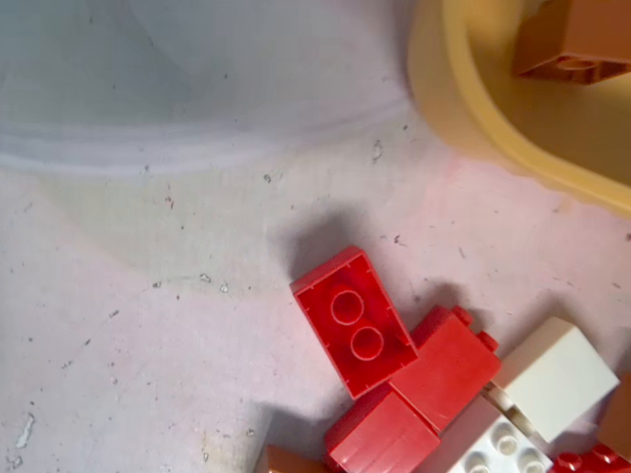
**Question:** What's the camera's distance to the surface at (65, 399)? Reply in plain English.
**Answer:** The surface at (65, 399) sits about 18.8 centimeters away.

**Question:** What's the camera's distance to the surface at (62, 341)? Reply in plain English.
**Answer:** The surface at (62, 341) sits about 18.5 centimeters away.

**Question:** What's the camera's distance to the surface at (428, 295)? Reply in plain English.
**Answer:** The surface at (428, 295) sits about 20.7 centimeters away.

